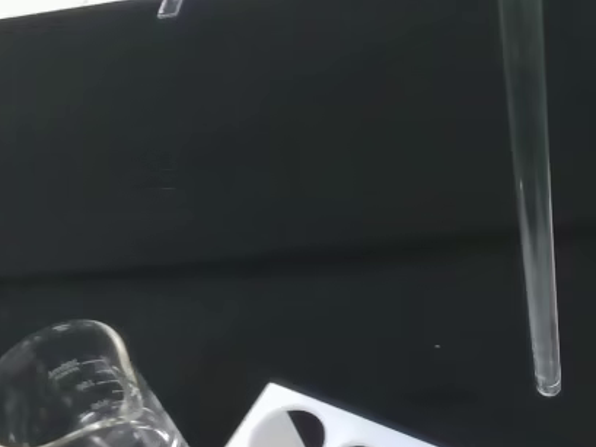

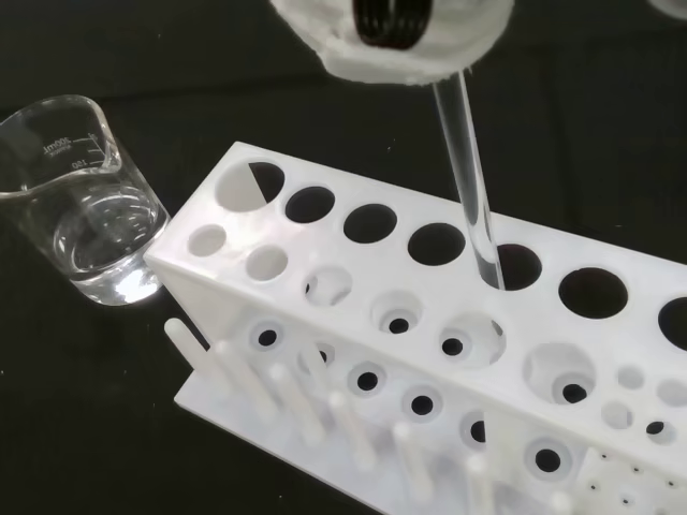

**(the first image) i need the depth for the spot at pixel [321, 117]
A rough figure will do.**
Maybe 25 inches.

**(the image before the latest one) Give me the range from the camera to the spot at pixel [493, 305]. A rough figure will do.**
I'd say 19 inches.

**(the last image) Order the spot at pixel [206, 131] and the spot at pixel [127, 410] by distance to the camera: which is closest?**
The spot at pixel [127, 410] is closest.

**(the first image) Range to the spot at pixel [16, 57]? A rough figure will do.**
32 inches from the camera.

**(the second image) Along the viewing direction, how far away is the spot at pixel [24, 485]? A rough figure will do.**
The spot at pixel [24, 485] sits about 13 inches away.

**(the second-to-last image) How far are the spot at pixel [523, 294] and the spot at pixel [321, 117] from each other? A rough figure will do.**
Estimated: 9 inches.

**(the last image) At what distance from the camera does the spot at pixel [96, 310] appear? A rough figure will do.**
The spot at pixel [96, 310] sits about 15 inches away.

